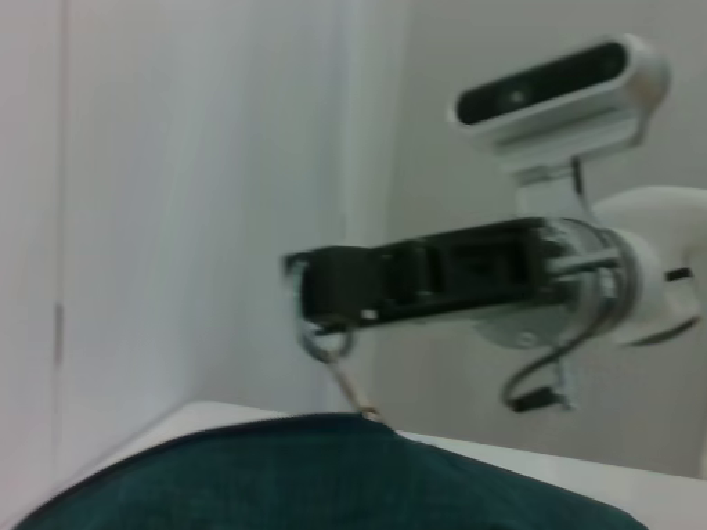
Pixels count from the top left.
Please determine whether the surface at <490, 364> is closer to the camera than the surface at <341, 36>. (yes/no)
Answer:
No
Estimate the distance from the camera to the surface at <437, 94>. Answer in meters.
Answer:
1.40
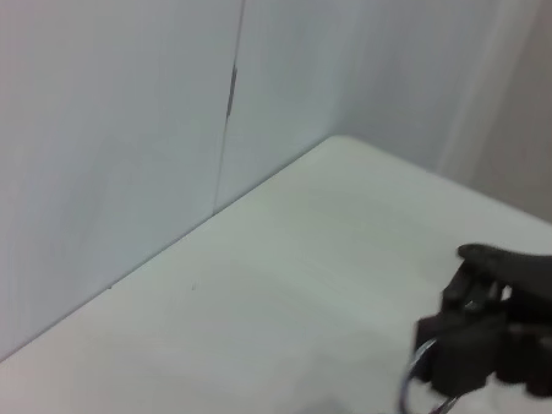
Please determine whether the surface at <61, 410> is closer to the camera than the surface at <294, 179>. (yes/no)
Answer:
Yes
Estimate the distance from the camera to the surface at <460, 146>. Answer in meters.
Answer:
1.35
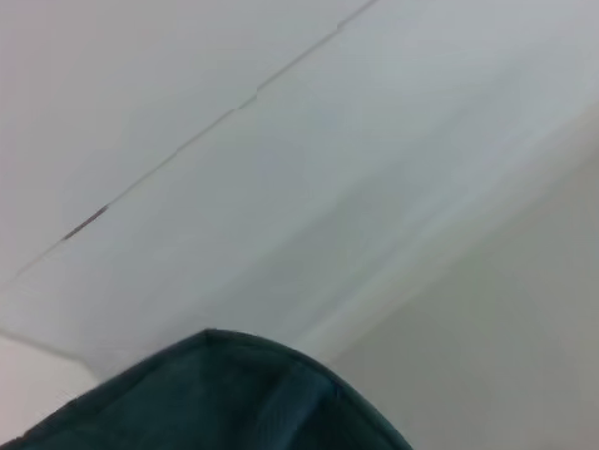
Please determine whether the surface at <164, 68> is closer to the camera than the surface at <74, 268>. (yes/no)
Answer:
Yes
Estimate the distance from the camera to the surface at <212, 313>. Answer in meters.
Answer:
0.92
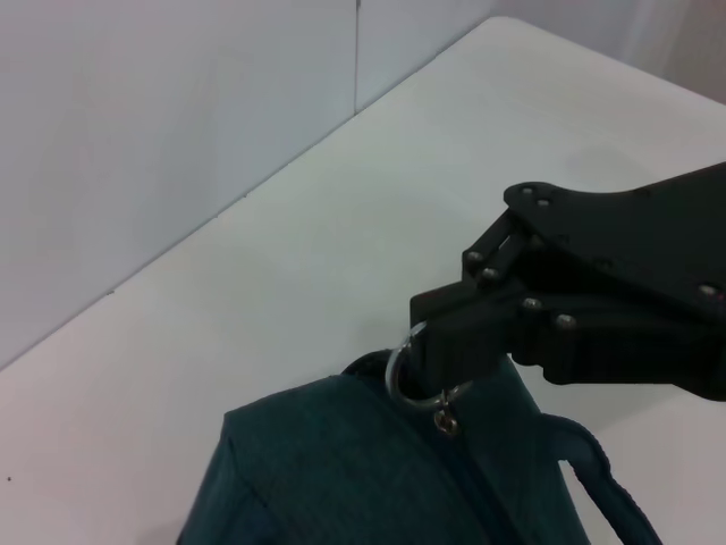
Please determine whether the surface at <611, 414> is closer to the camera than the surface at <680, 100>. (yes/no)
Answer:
Yes
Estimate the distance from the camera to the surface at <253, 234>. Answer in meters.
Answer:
0.52
